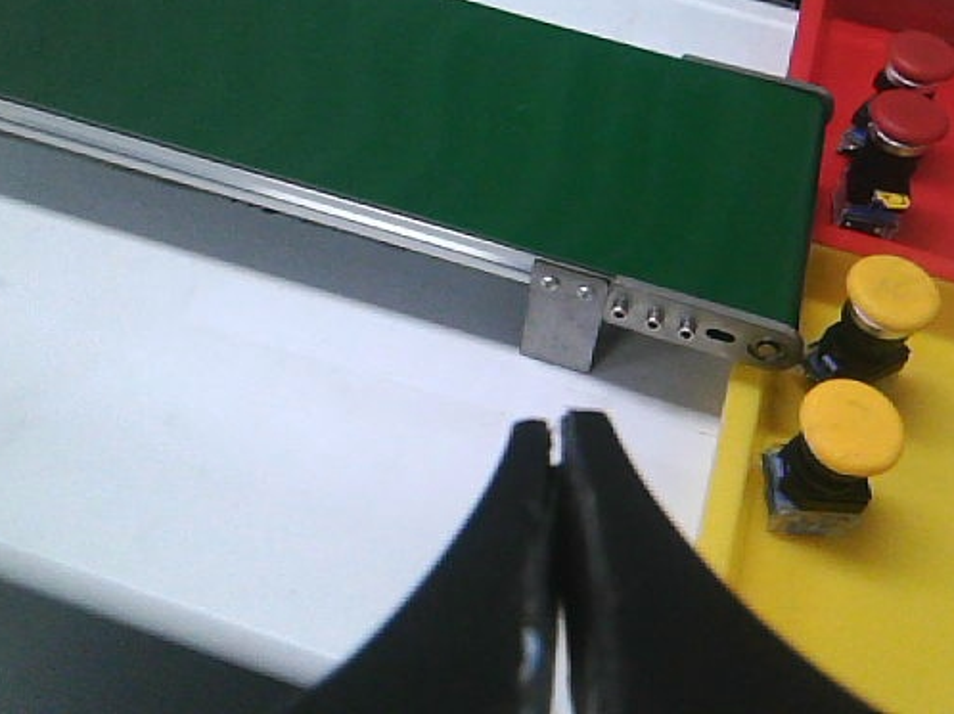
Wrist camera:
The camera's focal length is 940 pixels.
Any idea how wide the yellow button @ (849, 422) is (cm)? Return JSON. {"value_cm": 3.6}
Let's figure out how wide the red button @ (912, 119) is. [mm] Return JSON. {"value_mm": 37}
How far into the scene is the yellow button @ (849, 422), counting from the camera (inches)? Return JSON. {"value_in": 13.6}
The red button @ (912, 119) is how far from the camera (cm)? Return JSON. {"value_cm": 45.8}
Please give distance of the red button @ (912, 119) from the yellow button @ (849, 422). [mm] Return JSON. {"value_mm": 180}
